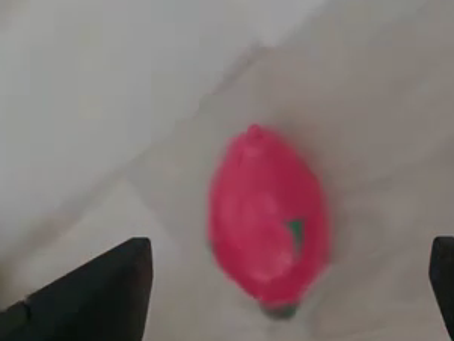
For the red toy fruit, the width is 6 cm.
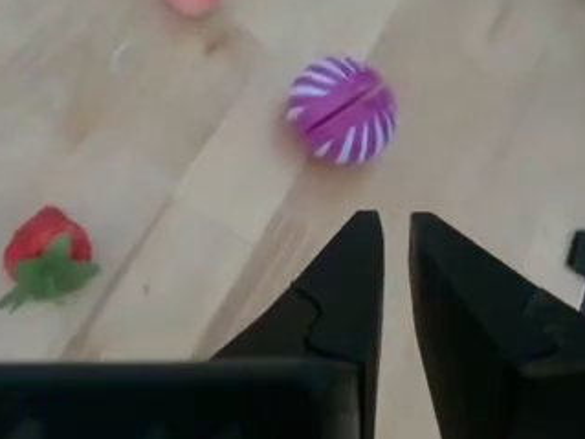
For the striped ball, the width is 5 cm.
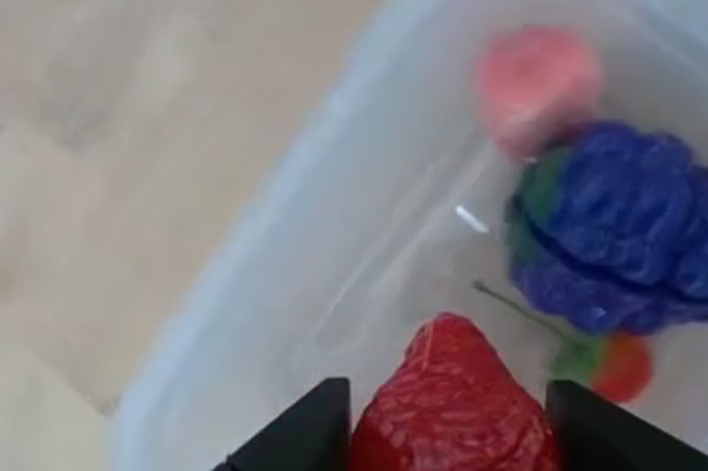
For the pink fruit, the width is 3 cm.
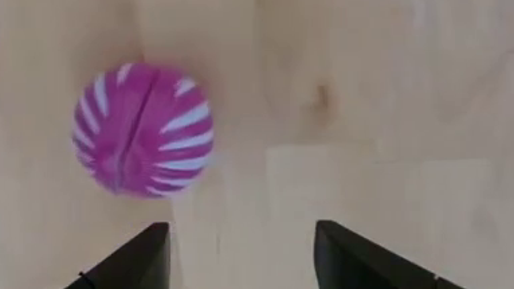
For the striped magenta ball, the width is 5 cm.
